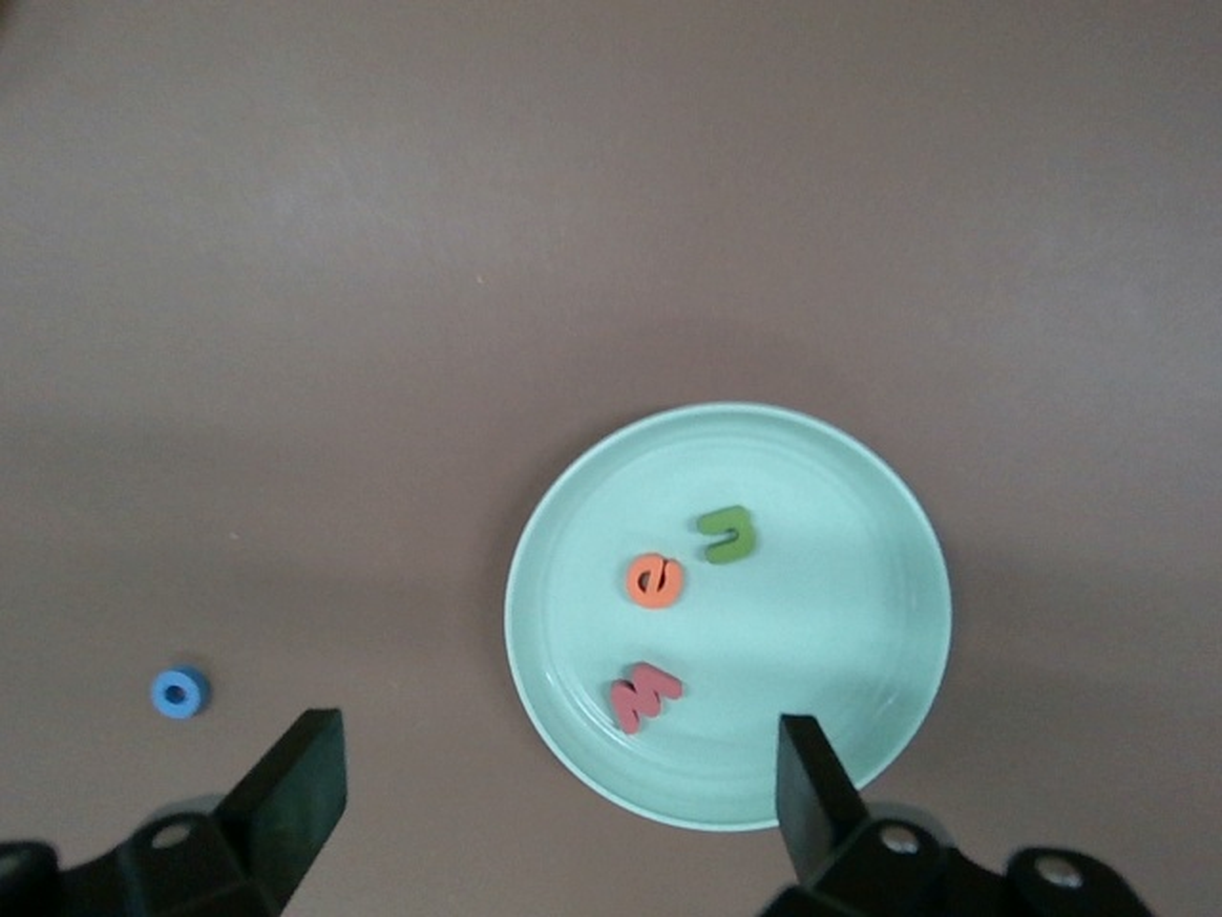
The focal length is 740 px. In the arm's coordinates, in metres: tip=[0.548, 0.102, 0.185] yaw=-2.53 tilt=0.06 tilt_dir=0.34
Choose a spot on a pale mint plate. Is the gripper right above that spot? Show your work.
Pale mint plate: at (825, 625)
Where the gripper would land: (611, 549)
Gap right in the image ≈ 0.101 m
Gap up in the image ≈ -0.037 m
Image right, in the arm's axes = (cos(yaw), sin(yaw)) = (cos(-2.53), sin(-2.53)) = (-0.819, -0.574)
Image up, in the arm's axes = (-sin(yaw), cos(yaw)) = (0.574, -0.819)
Move = gap right × image right + gap up × image up = 0.101 × (-0.819, -0.574) + (-0.037) × (0.574, -0.819) = (-0.104, -0.028) m
New position = tip + move = (0.548, 0.102) + (-0.104, -0.028) = (0.444, 0.074) m
Distance to move = √((-0.104)² + (-0.028)²) = 0.108 m
Lined up (within 0.02 m)? 0.108 ≥ 0.02, so no
